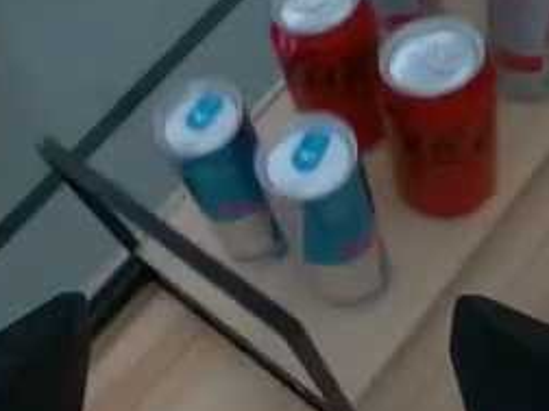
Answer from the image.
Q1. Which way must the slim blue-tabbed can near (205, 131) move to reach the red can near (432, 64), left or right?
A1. right

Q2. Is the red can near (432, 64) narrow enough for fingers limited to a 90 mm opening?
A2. yep

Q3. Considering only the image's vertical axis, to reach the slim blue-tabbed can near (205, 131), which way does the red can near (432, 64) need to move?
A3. down

